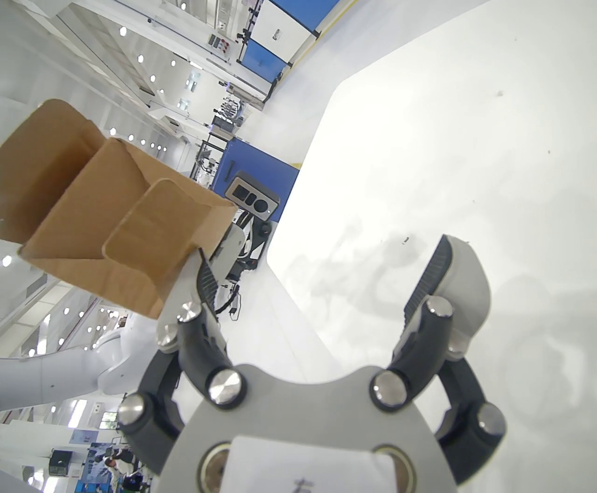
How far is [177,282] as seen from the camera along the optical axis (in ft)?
0.329

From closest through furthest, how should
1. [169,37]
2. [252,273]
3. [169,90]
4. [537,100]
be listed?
1. [537,100]
2. [252,273]
3. [169,37]
4. [169,90]

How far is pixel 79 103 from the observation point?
13.276 feet

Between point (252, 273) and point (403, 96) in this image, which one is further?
point (252, 273)

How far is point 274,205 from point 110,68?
682.0 centimetres

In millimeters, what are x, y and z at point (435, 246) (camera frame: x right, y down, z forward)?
(157, 10, 273)

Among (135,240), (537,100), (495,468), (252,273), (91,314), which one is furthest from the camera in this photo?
(91,314)

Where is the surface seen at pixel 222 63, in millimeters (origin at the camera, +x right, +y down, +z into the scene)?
(-1721, -3543, 4368)

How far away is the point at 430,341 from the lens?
0.221 ft

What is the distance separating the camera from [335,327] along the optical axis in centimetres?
36.6

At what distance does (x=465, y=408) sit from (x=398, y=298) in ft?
0.773

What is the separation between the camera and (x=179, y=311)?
0.278 ft

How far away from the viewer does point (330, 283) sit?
0.411m

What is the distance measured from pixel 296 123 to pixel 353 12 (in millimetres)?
1582

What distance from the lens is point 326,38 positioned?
3.533 metres

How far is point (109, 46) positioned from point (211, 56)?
2.131 metres

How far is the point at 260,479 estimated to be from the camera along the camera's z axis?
4.1 centimetres

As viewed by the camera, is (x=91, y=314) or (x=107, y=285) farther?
(x=91, y=314)

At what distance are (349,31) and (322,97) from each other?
955 millimetres

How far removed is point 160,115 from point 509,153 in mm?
7381

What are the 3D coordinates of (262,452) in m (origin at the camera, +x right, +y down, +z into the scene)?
(-0.009, 0.045, 0.045)

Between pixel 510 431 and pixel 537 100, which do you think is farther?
pixel 537 100

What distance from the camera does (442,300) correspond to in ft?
0.248
